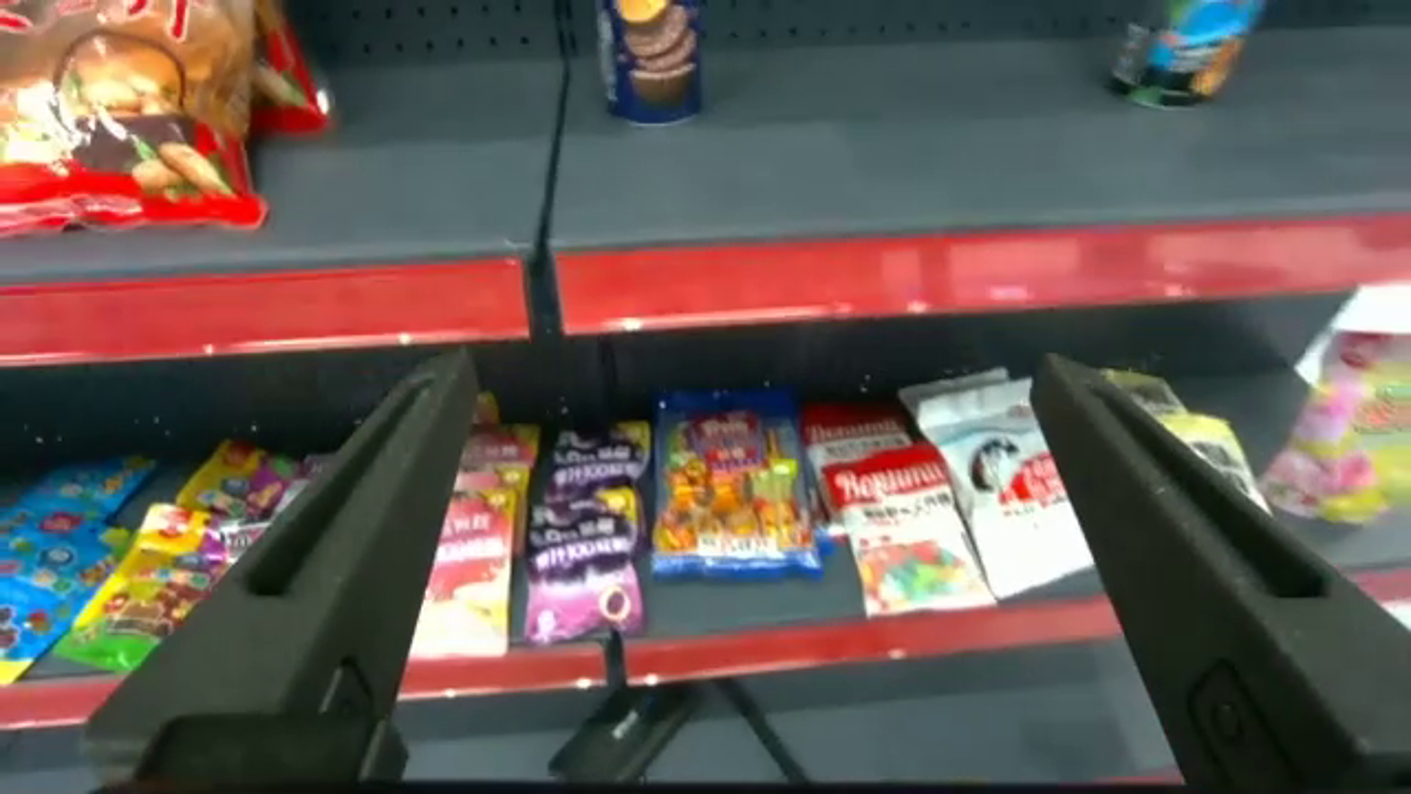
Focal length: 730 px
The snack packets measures 0.153 m across.
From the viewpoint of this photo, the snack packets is 0.716 m away.
